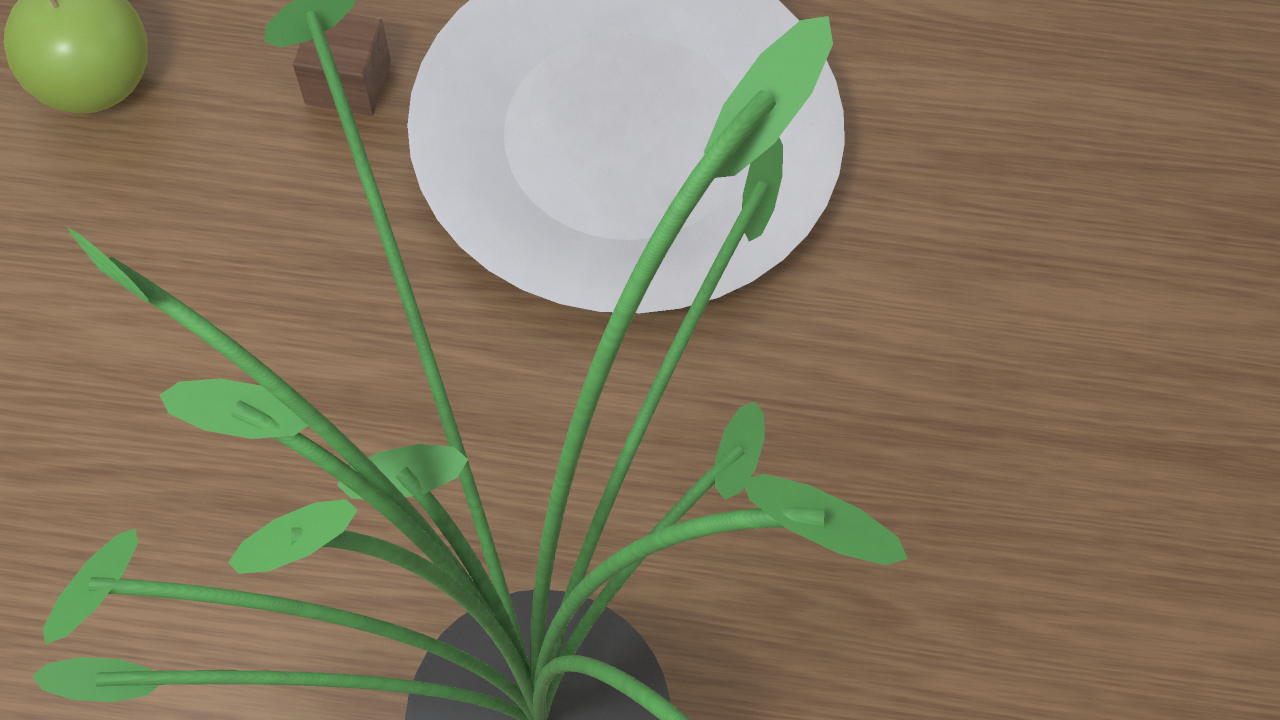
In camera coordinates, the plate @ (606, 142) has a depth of 68.2 cm.
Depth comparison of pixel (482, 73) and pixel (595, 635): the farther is pixel (482, 73).
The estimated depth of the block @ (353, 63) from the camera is 66.1 cm.
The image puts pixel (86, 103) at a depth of 65.7 cm.
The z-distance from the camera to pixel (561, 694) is 49.5 cm.
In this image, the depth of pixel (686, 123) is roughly 68.8 cm.
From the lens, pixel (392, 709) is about 57.2 cm away.
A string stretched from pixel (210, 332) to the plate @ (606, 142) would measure 39.8 cm.
